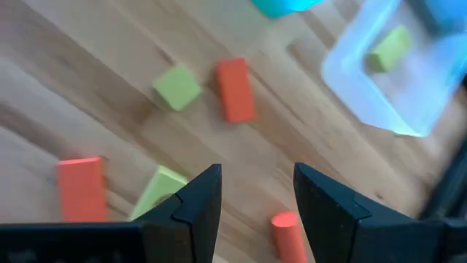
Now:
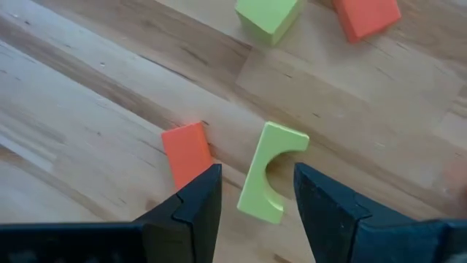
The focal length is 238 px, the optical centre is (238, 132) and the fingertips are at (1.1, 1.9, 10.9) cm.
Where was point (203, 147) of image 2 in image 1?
[100, 179]
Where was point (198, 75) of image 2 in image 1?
[104, 117]
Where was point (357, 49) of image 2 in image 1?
[229, 126]
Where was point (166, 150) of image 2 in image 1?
[58, 178]
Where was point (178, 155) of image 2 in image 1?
[73, 186]
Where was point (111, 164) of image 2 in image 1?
out of view
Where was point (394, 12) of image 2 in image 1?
[251, 113]
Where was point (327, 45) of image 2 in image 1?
[211, 119]
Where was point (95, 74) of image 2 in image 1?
out of view
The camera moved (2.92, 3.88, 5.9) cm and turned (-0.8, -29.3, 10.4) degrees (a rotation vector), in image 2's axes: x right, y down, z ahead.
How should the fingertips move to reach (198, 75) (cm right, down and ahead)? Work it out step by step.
Same point in image 1: (104, 117)
Lens distortion: small
Corrected for the turn = (104, 117) rotated by (0.8, 29.3, -10.4) degrees = (236, 127)
Shift in y = 127 - 75 = 52 px
Pixels from centre = 127 - 132 = -5 px
Depth = (focal length · move down - pixels from centre · move ahead) / shift = (238 · 3.88 - (-5) · 5.9) / 52 = (923.44 - (-29.5)) / 52 = 952.94 / 52 = 18.3 cm
Right of the camera = (x - centre x) · depth / focal length = (198 - 238) · 18.3 / 238 = -3.1 cm
Down from the camera = (y - centre y) · depth / focal length = (75 - 132) · 18.3 / 238 = -4.4 cm
Offset = (right, down, depth) - fingertips = (-3.1, -4.4, 18.3) - (1.1, 1.9, 10.9) = (-4.2, -6.3, 7.4) cm
Between the fingers? no
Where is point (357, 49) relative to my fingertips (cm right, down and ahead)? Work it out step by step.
Same point in image 1: (229, 126)
Lens distortion: small
Corrected for the turn = (229, 126) rotated by (0.8, 29.3, -10.4) degrees = (358, 111)
Shift in y = 111 - 49 = 62 px
Pixels from centre = 111 - 132 = -21 px
Depth = (focal length · move down - pixels from centre · move ahead) / shift = (238 · 3.88 - (-21) · 5.9) / 62 = (923.44 - (-123.9)) / 62 = 1047.34 / 62 = 16.9 cm
Right of the camera ≈ 8.6 cm
Down from the camera ≈ -6.0 cm
Offset = (right, down, depth) - fingertips = (8.6, -6.0, 16.9) - (1.1, 1.9, 10.9) = (7.5, -7.9, 6.0) cm
Between the fingers? no
